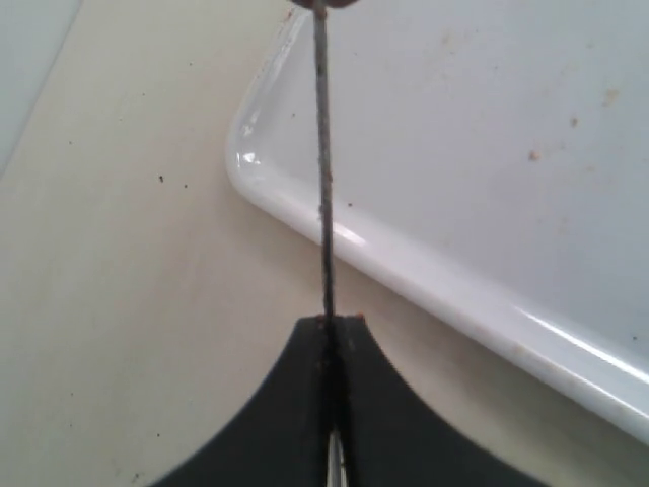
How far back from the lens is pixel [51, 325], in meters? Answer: I'd say 0.287 m.
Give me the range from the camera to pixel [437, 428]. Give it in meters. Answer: It's 0.072 m away.
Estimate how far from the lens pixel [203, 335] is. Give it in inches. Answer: Depth: 9.0 in.
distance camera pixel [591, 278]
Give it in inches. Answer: Somewhere near 6.1 in.
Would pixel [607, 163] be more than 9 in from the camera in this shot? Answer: No
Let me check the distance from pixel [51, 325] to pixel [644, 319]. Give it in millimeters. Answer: The distance is about 287 mm.
